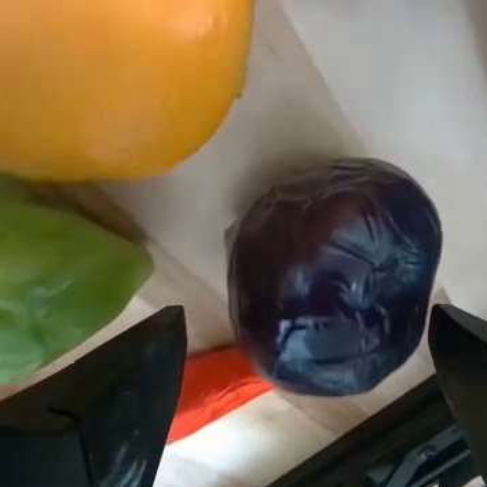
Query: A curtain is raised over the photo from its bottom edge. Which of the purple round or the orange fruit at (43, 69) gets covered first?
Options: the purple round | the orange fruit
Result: the purple round
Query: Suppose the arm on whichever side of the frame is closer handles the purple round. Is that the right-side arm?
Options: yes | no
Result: yes
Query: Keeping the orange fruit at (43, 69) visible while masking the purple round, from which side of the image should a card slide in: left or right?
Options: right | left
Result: right
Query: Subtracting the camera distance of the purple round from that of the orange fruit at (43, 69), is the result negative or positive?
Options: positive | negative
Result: negative
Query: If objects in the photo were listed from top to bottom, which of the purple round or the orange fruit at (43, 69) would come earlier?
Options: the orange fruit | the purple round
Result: the orange fruit
